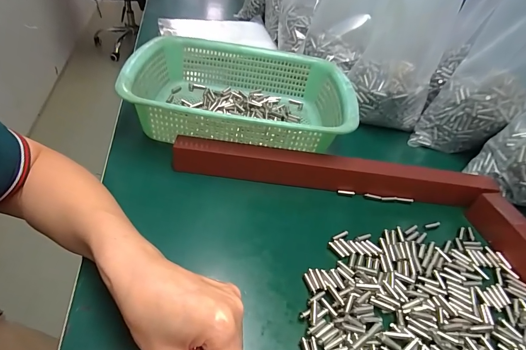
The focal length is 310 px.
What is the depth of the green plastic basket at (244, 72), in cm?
44.6
